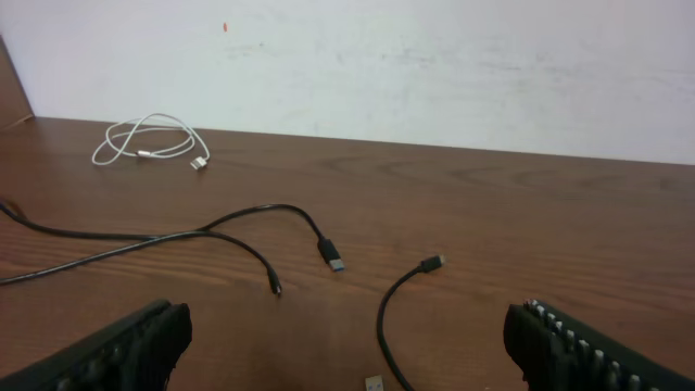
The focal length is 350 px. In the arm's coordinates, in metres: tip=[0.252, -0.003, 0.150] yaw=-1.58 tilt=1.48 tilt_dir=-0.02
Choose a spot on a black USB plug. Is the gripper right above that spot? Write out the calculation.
Black USB plug: pixel (327, 249)
Spot straight below the gripper: below the picture
Error right in the picture ≈ -0.010 m
Error up in the picture ≈ 0.214 m
Picture right, in the arm's axes = (cos(yaw), sin(yaw)) = (cos(-1.58), sin(-1.58)) = (-0.009, -1.000)
Picture up, in the arm's axes = (-sin(yaw), cos(yaw)) = (1.000, -0.009)
Move = error right × picture right + error up × picture up = -0.010 × (-0.009, -1.000) + 0.214 × (1.000, -0.009) = (0.214, 0.008) m
Target = tip + move = (0.252, -0.003) + (0.214, 0.008) = (0.466, 0.005) m
Length of the move = √(0.214² + 0.008²) = 0.214 m
Lined up (within 0.02 m)? 0.214 ≥ 0.02, so no
